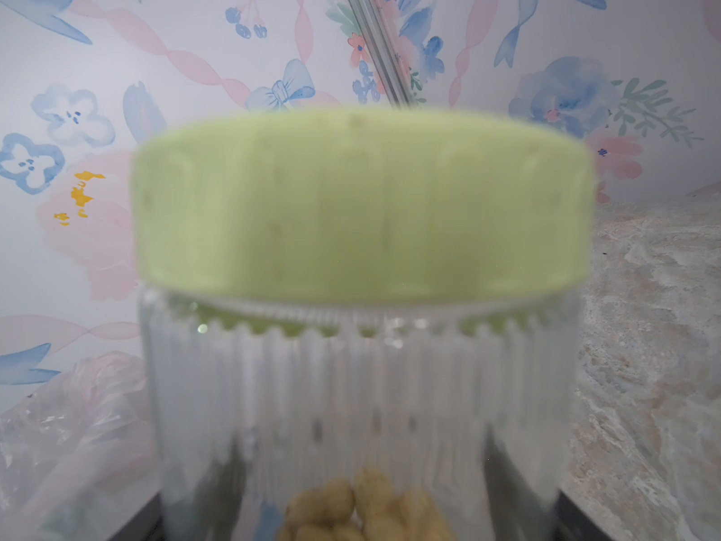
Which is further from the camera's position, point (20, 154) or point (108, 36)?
point (108, 36)

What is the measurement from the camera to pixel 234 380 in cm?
8.5

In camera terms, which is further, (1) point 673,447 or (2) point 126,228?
(2) point 126,228

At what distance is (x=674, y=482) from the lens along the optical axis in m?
0.23

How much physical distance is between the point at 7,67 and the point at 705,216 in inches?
33.25

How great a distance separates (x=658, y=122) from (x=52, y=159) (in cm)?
80.5

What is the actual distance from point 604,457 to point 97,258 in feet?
1.96

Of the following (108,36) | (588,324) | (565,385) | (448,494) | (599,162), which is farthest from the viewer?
(599,162)

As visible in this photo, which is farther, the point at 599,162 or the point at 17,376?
the point at 599,162

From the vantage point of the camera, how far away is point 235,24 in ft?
1.58

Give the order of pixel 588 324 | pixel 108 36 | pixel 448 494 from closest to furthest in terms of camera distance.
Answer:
pixel 448 494 < pixel 588 324 < pixel 108 36

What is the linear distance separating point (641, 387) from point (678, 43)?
15.81 inches

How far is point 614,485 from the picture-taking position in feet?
0.79

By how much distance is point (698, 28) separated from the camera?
1.194 feet

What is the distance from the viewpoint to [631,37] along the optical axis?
1.319ft

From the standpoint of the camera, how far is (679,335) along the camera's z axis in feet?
0.97

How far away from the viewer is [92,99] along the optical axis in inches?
15.26

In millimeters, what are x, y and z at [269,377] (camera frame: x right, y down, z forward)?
(-25, 28, 83)

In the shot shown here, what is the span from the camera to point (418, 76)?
2.048 feet

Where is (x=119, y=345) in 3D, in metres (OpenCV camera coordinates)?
(-0.333, 0.097, 0.416)

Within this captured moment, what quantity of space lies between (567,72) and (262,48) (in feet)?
1.59

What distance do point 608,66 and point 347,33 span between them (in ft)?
1.45

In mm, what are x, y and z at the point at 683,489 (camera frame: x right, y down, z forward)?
(241, 152, 222)
